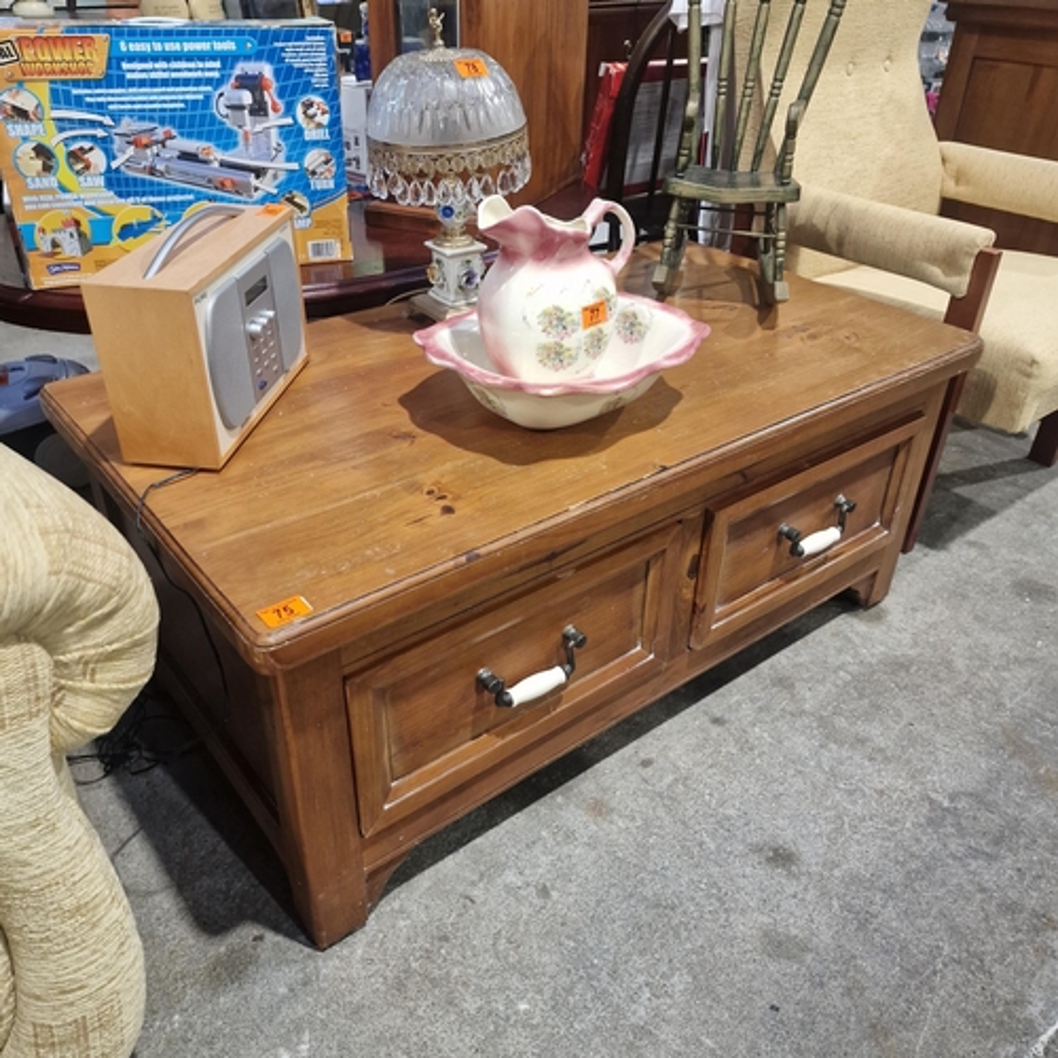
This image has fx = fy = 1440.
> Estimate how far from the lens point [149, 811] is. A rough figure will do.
About 7ft.
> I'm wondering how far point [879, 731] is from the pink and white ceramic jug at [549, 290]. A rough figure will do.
About 3ft.
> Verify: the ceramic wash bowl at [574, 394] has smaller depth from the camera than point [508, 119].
Yes.
